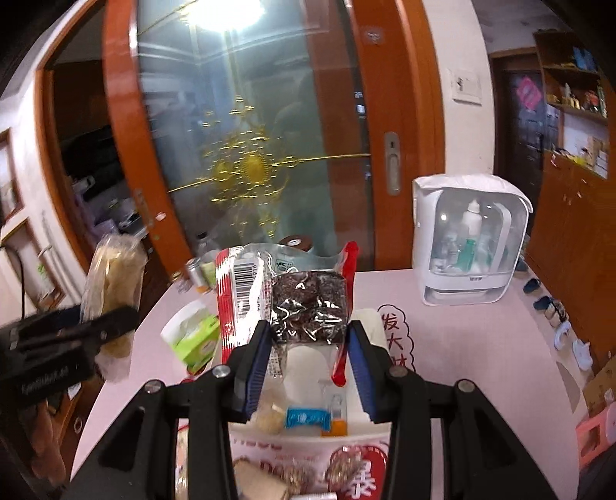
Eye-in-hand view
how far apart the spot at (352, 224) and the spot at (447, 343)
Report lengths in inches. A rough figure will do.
15 in.
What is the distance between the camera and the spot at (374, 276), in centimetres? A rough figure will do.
64 cm.
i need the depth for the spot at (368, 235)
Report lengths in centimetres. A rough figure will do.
64 cm.
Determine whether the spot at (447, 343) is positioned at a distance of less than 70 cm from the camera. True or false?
True.
